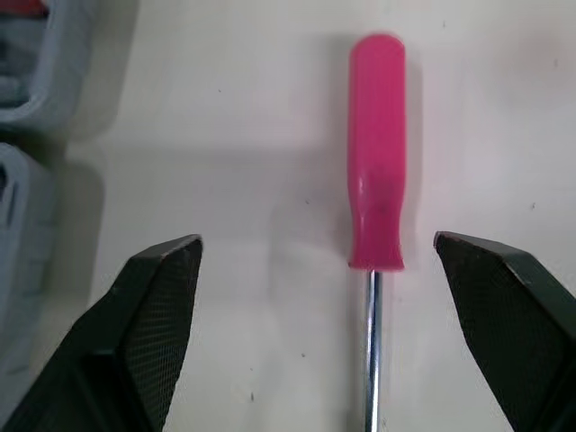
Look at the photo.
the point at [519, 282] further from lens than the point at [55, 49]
No.
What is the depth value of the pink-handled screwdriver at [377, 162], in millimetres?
About 123 mm.
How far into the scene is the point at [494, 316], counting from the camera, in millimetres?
About 75 mm.
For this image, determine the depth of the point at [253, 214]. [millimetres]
About 133 mm.
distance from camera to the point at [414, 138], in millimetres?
About 134 mm.
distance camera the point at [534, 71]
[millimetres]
About 136 mm.
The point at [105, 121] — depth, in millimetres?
About 137 mm.
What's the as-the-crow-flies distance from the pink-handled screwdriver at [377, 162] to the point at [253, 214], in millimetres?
About 49 mm.
